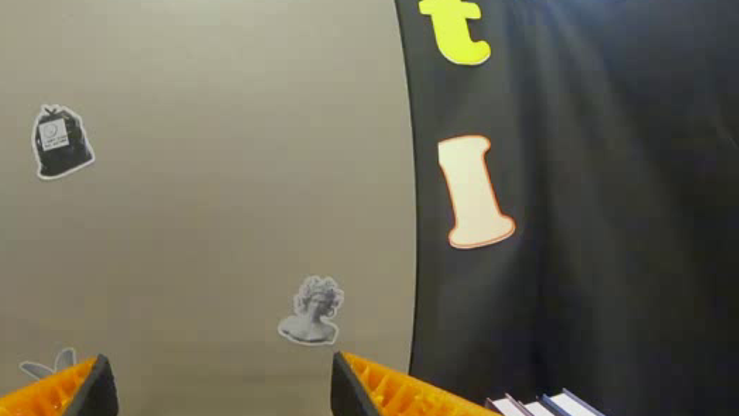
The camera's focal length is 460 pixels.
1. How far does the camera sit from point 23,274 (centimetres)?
23.3 cm
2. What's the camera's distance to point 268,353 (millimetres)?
280 mm
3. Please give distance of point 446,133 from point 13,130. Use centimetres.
114.0 cm
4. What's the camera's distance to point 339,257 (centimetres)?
28.4 cm
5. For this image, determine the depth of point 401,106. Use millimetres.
284 mm
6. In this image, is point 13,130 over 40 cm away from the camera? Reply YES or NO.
NO
